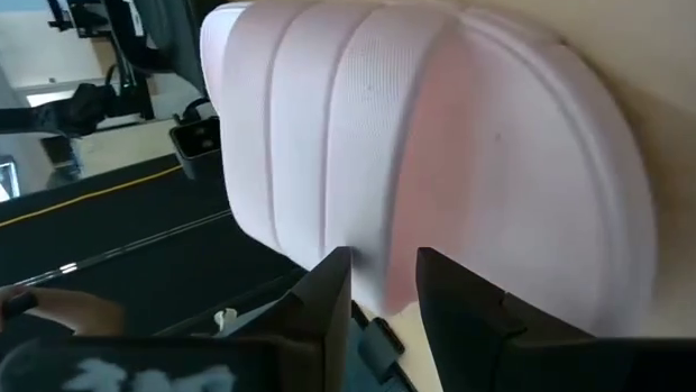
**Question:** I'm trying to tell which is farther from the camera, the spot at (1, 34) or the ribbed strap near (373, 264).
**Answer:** The spot at (1, 34).

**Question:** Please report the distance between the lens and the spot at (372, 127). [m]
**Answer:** 0.091 m.

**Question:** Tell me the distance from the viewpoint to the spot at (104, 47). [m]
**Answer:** 3.820 m.

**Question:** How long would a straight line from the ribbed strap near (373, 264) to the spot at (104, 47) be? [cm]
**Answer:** 480.3 cm.

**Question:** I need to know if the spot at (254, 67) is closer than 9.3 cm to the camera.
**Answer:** No.

